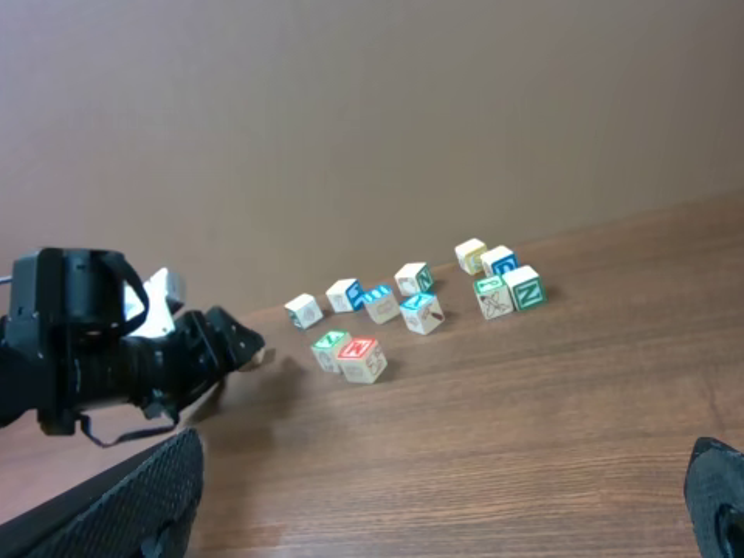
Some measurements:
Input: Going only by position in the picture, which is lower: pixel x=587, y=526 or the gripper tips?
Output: Pixel x=587, y=526 is lower in the picture.
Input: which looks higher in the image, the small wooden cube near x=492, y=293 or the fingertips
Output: In the image, the small wooden cube near x=492, y=293 appears higher than the fingertips.
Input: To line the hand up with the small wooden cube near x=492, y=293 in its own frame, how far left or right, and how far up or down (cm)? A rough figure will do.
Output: You'd move 4 cm to the right and 14 cm down.
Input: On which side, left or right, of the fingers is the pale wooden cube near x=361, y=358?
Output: Left for the pale wooden cube near x=361, y=358.
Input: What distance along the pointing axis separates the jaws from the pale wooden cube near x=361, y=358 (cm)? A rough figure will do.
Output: 31 cm forward.
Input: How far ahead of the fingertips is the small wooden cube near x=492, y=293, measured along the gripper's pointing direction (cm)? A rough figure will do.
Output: Roughly 36 cm.
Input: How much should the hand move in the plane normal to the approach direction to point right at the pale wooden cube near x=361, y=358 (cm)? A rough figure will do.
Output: The sideways and vertical offset from the gripper's axis to the pale wooden cube near x=361, y=358 is 8 cm to the left and 18 cm down.
